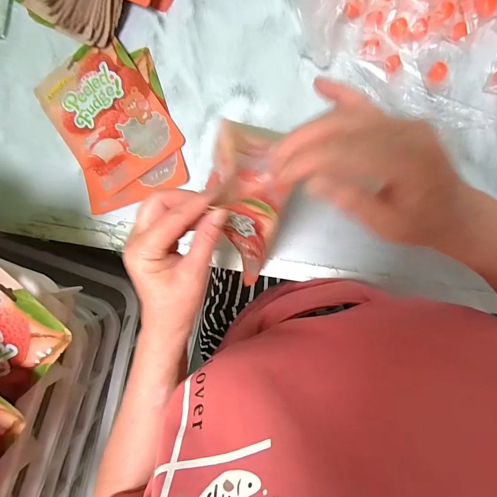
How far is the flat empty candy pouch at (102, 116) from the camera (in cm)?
47.4
